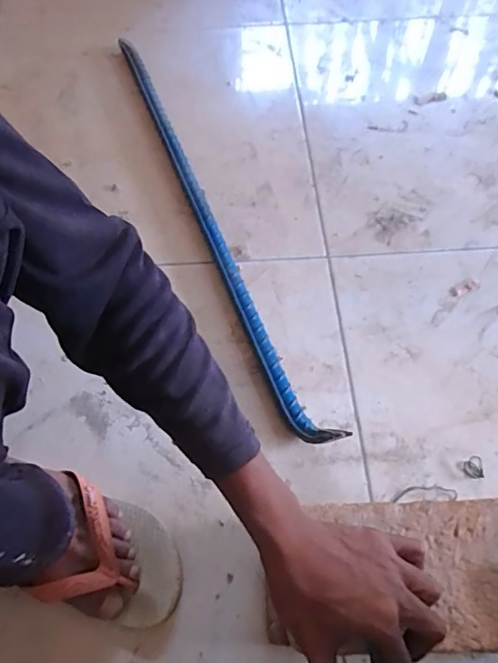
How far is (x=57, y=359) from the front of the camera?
0.56 meters

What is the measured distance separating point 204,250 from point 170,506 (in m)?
0.31

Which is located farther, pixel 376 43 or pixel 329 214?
pixel 376 43

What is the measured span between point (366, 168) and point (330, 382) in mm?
334

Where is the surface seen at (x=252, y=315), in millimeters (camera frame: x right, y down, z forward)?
(4, -17, 569)

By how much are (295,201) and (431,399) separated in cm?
30.9

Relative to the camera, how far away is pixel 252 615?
0.43 meters

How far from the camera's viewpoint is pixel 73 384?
54.9cm

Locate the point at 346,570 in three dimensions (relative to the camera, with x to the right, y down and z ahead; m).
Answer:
(0.061, 0.151, 0.316)

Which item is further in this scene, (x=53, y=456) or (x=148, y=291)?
(x=53, y=456)

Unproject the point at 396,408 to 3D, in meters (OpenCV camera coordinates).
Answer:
(0.154, 0.082, 0.535)

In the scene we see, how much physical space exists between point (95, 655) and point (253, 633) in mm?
135

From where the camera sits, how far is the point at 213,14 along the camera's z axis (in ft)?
2.83

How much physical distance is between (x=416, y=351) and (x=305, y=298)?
141 mm

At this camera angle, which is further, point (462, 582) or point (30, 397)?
point (30, 397)

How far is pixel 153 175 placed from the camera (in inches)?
27.71

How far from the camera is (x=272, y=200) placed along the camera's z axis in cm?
68.4

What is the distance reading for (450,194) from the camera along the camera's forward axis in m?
0.69

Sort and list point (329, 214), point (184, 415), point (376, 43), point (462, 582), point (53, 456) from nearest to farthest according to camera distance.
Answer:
point (184, 415)
point (462, 582)
point (53, 456)
point (329, 214)
point (376, 43)

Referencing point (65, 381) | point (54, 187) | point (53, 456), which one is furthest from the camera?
point (65, 381)

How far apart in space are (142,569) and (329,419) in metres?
0.23

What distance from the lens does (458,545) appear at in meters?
0.37

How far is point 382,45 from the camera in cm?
86.4
